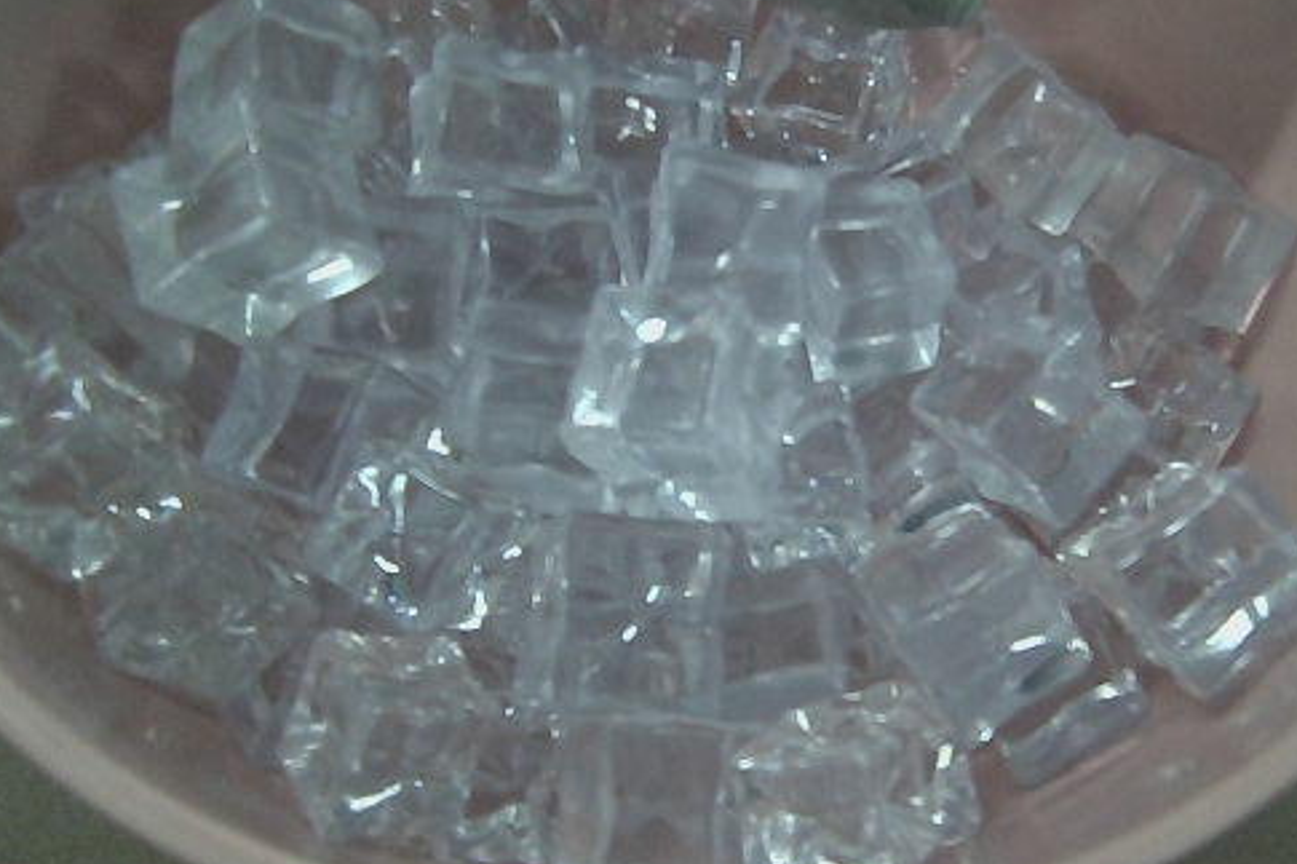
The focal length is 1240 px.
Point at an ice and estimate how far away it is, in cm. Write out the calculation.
Location: (1202, 563)
Opposite edges: (1131, 632), (1276, 509)
Apparent size = sqrt((1276 - 1131)^2 + (632 - 509)^2) = 190 px
True size ≈ 2.7 cm
Distance from the camera = focal length * true size / apparent size = 1240 * 2.7 / 190 = 17.6 cm
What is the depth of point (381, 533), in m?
0.161
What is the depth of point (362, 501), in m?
0.162
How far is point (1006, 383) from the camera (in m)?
0.189
